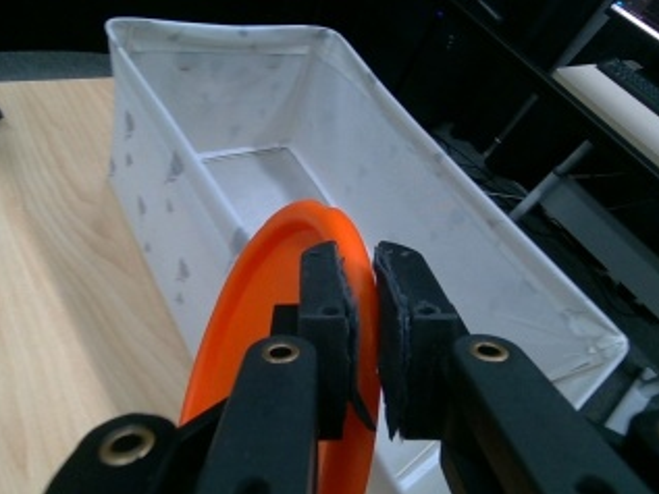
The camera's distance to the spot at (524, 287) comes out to 45.6 cm.
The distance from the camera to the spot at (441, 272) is 53.1 cm.
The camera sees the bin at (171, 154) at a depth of 34.8 cm.
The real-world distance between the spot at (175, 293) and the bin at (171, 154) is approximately 14.2 cm.
